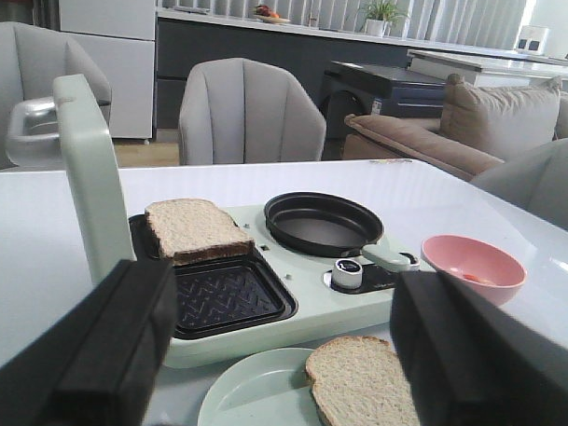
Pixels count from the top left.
[INFO] the pink bowl at (x=473, y=265) depth value: 67.3 centimeters.
[INFO] the surface at (x=117, y=279) depth value: 10.0 centimeters.
[INFO] the surface at (x=306, y=121) depth value: 147.9 centimeters.
[INFO] the surface at (x=309, y=340) depth value: 48.1 centimeters.
[INFO] the surface at (x=464, y=384) depth value: 7.7 centimeters.
